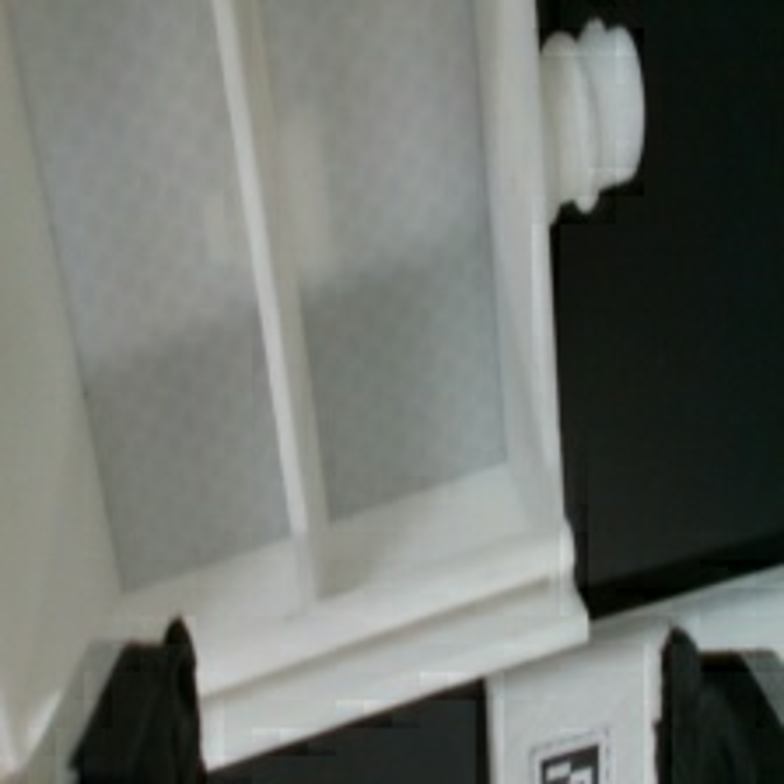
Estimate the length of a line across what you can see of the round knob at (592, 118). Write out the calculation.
Actual span: about 2.2 cm
Endpoints: (542, 122), (640, 116)
Span in the image = sqrt((640 - 542)^2 + (122 - 116)^2) = 98 px
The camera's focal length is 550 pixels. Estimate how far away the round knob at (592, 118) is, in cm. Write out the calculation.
Depth = focal length * actual span / span in the image = 550 * 2.2 / 98 = 12.3 cm
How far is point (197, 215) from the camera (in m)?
0.16
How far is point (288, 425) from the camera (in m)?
0.13
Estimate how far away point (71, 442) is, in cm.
15.4
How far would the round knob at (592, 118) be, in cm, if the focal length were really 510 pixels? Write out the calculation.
Depth = focal length * actual span / span in the image = 510 * 2.2 / 98 = 11.4 cm
